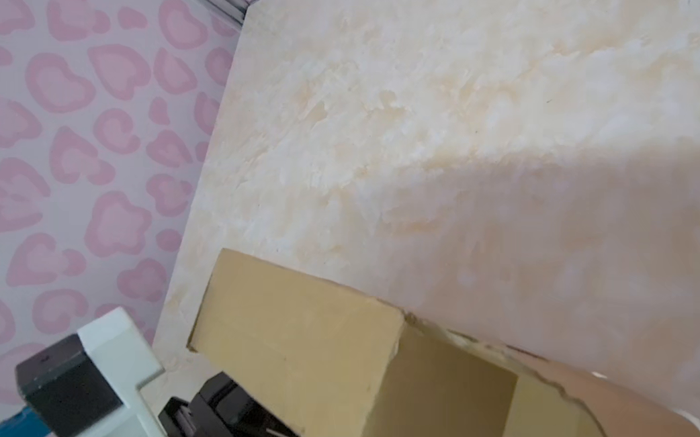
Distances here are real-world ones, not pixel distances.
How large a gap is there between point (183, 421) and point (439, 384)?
20.5 cm

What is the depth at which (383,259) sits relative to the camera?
38.6cm

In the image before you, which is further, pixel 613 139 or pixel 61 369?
pixel 613 139

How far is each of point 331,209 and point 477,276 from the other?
0.194 m

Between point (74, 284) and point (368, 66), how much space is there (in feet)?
1.671

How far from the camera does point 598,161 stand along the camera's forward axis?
0.857 ft

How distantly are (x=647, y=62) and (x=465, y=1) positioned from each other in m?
0.189

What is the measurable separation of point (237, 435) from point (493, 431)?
14.9 centimetres

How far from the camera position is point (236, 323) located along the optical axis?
0.744ft

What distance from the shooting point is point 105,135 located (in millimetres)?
749

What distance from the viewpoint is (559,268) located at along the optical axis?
26.1 centimetres

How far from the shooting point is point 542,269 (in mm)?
270

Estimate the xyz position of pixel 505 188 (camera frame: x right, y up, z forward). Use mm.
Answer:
(113, 20, 311)

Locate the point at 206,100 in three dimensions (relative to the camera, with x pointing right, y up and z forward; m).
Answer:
(-0.222, 0.179, 0.836)

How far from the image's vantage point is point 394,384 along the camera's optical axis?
0.137 meters

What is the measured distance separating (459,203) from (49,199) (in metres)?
0.596

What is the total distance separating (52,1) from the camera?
718 millimetres

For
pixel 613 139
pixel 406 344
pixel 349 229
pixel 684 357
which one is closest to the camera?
pixel 406 344

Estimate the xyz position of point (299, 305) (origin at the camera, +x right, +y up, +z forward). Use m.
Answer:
(-0.018, -0.033, 0.189)

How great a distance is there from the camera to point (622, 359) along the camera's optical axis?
0.712ft

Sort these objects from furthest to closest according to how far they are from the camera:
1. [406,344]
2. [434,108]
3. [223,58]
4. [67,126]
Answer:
[223,58], [67,126], [434,108], [406,344]

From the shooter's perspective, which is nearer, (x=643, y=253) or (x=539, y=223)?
(x=643, y=253)
